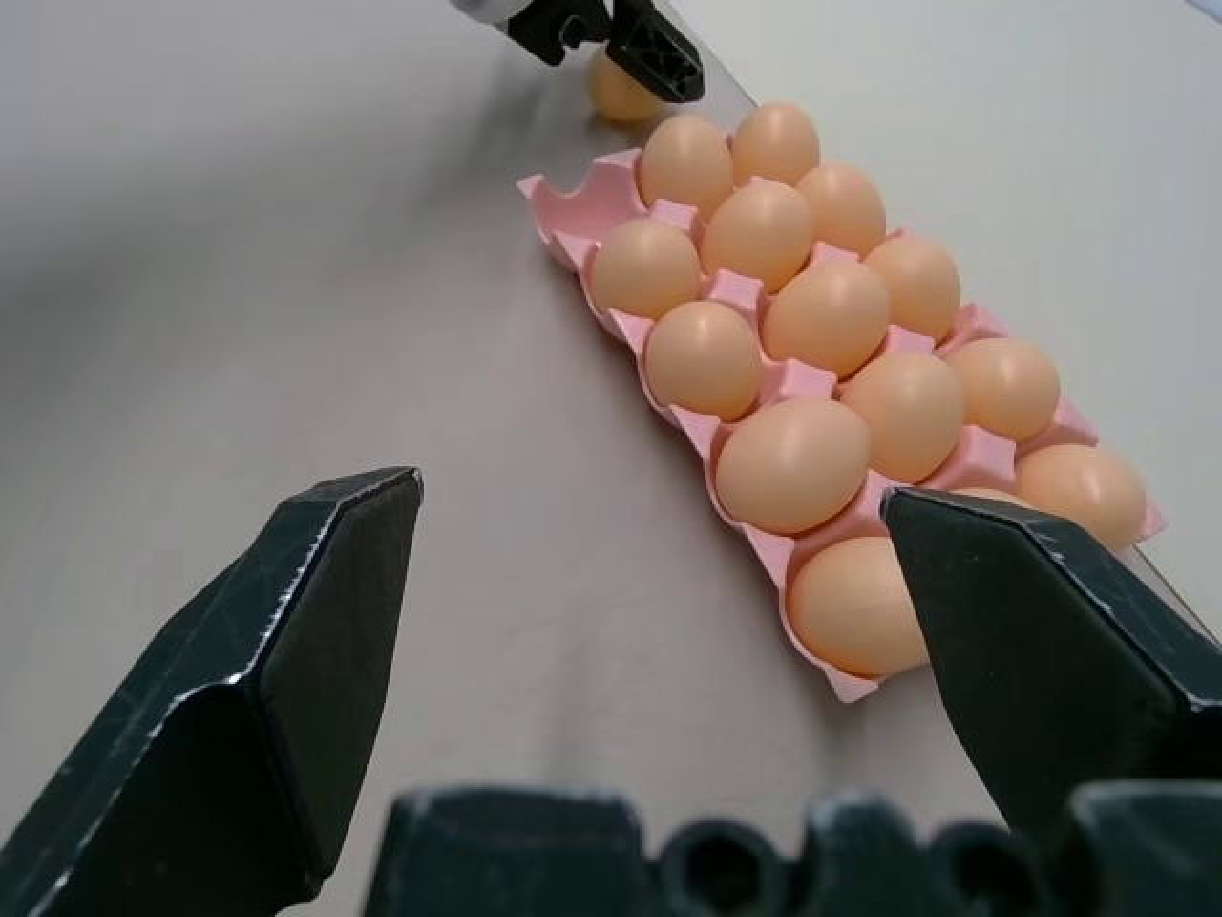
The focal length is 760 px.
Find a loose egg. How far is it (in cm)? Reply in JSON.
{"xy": [623, 88], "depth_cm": 36.9}
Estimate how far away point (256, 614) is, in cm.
6.1
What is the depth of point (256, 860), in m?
0.061
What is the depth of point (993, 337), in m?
0.278
